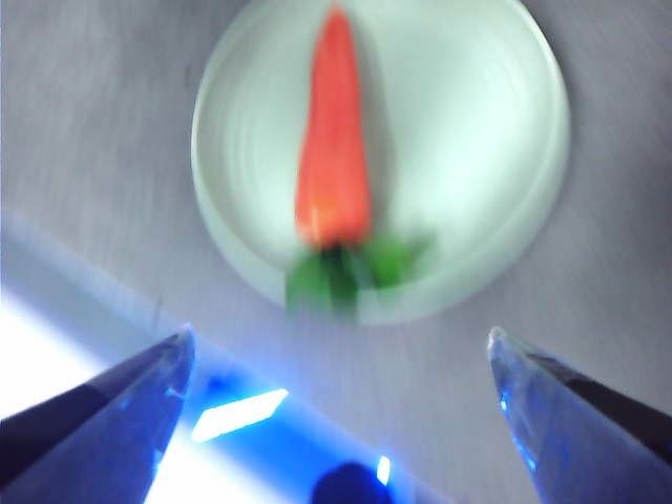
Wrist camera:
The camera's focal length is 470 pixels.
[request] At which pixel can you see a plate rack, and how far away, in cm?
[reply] Not in the image.
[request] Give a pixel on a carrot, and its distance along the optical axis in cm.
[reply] (x=334, y=158), 24.4 cm
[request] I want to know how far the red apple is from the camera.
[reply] Not in view.
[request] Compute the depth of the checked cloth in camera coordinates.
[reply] No checked cloth in this image.
